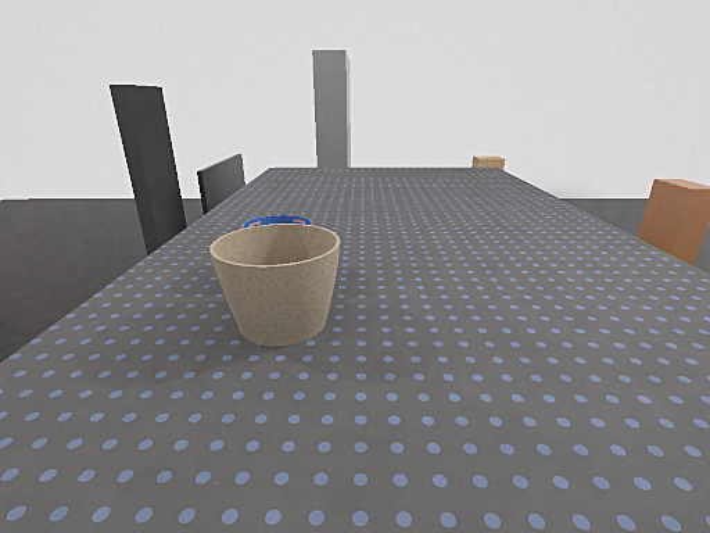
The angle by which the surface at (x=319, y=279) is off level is 81 degrees.
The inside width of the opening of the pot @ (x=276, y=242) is 5.0 inches.
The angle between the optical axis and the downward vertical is 67 degrees.
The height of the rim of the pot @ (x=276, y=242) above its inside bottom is 3.6 inches.
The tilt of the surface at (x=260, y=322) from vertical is 13 degrees.
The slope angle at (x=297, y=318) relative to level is 77 degrees.
